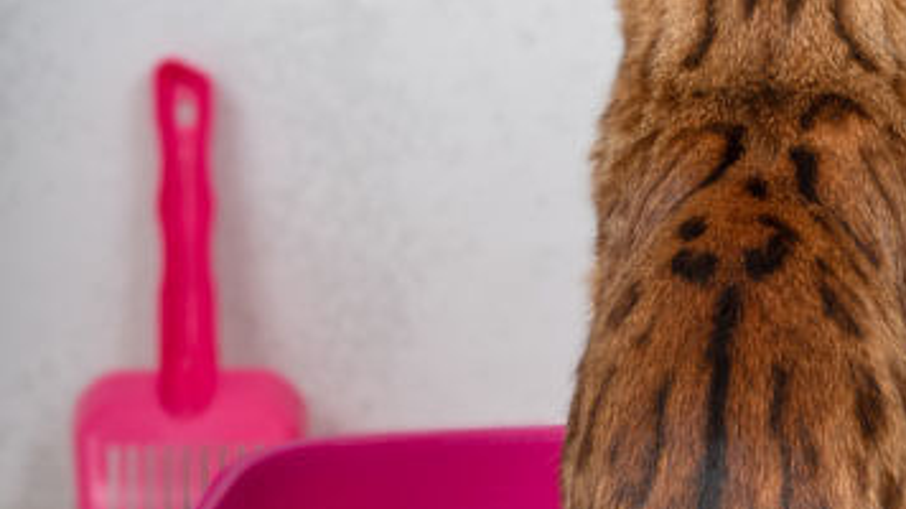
Work out how long the scoop handle is.
[A] 0.5 feet
[B] 0.3 feet
[A]
